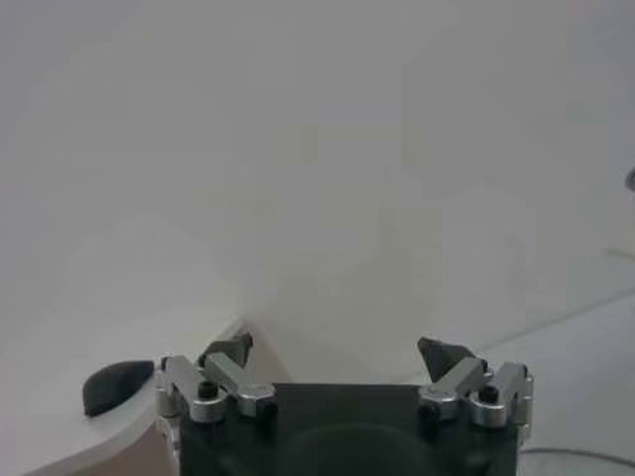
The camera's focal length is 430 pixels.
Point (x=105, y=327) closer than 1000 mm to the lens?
yes

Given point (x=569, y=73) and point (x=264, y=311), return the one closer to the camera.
point (x=569, y=73)

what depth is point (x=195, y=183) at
664 mm

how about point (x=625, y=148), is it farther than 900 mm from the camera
no

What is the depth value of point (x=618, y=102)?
573 mm

